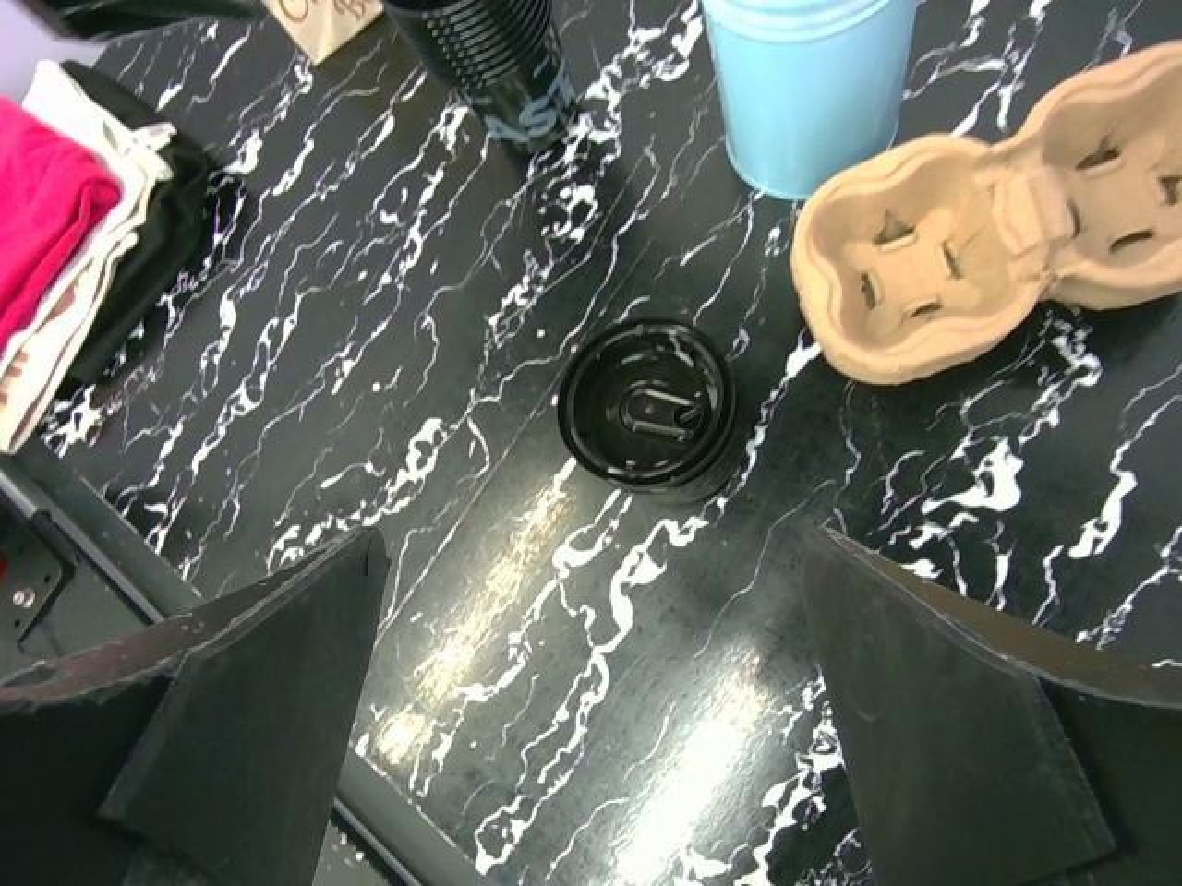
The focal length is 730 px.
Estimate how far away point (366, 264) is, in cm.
53.8
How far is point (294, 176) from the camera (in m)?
0.577
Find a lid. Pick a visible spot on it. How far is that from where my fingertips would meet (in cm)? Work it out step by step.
Where the fingertips would meet: at (589, 545), depth ≈ 14.9 cm
Lid: at (647, 397), depth ≈ 37.3 cm
Forward = object depth − fingertip depth = 37.3 − 14.9 = 22.4 cm
Right of the fingertips ≈ 2.7 cm
Down from the fingertips ≈ -4.7 cm
Straight-line distance = √(forward² + right² + down²) = √(22.4² + 2.7² + (-4.7)²) = 23.0 cm
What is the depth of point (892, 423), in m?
0.410
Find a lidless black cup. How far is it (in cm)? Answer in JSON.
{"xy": [494, 50], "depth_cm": 40.0}
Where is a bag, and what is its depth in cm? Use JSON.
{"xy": [322, 26], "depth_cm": 57.1}
